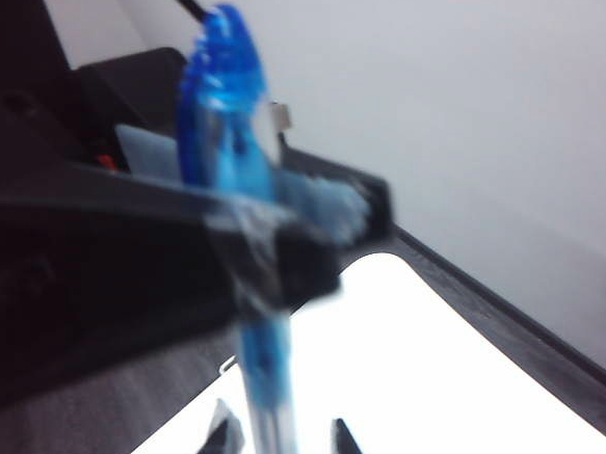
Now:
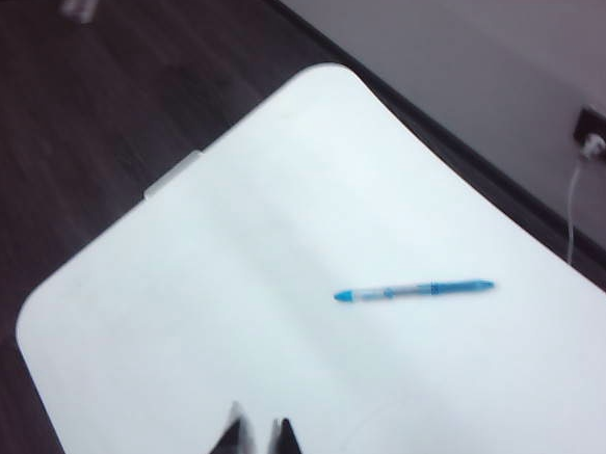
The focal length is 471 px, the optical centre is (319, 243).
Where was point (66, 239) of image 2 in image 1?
[124, 394]
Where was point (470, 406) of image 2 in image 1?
out of view
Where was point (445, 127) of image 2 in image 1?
[485, 285]
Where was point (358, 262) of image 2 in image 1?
[418, 439]
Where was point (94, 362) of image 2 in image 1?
out of view
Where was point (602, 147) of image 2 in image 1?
out of view
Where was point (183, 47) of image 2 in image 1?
hidden
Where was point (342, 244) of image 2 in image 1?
[402, 420]
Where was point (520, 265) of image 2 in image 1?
[574, 446]
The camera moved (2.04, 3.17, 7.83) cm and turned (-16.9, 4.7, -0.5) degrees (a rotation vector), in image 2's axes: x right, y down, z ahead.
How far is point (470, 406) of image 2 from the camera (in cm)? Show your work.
In image 1: out of view, so can't triangulate
Estimated depth ≈ 37.1 cm
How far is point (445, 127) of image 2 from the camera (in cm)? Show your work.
In image 1: (485, 285)
Lens distortion: small
With the camera's turn undone = (485, 285) rotated by (16.9, -4.7, 0.5) degrees = (445, 146)
Parallax in y = 146 − 127 = 19 px
Pixels from centre = 146 − 243 = -97 px
Depth = (focal length × move down − pixels from centre × move ahead) / parallax = (471 × 3.17 − (-97) × 7.83) / 19 = (1493.07 − (-759.51)) / 19 = 2252.58 / 19 = 118.6 cm
